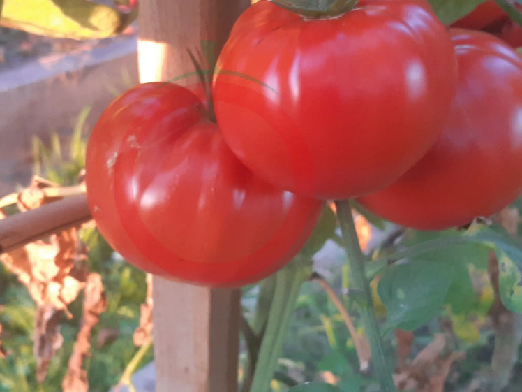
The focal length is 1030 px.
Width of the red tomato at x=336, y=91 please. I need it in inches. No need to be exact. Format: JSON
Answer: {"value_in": 4}
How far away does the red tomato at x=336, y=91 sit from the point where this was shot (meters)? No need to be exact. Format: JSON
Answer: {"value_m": 0.39}
